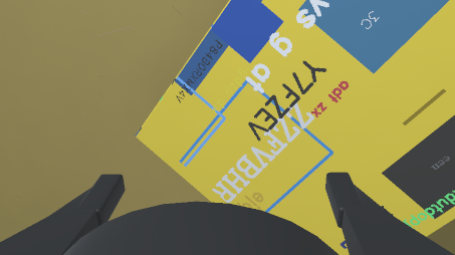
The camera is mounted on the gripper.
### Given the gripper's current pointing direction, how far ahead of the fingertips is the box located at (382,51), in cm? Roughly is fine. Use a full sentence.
The fingertips would draw level with the box located at (382,51) after a forward move of 5 centimetres.

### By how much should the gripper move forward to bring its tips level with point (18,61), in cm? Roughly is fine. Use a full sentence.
In the pointing direction, the distance still to close between the jaws and point (18,61) is 15 centimetres.

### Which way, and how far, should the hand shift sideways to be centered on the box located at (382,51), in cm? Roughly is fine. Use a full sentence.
Laterally, the box located at (382,51) lies away from the gripper tips by 7 centimetres right.

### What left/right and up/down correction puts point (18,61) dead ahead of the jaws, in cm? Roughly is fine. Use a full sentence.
In the wrist camera view, aligning the jaws with point (18,61) takes a move of 17 centimetres left and 0 centimetres up.

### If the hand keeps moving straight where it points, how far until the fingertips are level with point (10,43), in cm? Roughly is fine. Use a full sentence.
The remaining forward travel before the fingers are even with point (10,43) is 15 centimetres.

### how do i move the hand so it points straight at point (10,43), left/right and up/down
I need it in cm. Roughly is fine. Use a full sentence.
The in-plane displacement between the gripper axis and point (10,43) amounts to 17 centimetres left and 2 centimetres up.

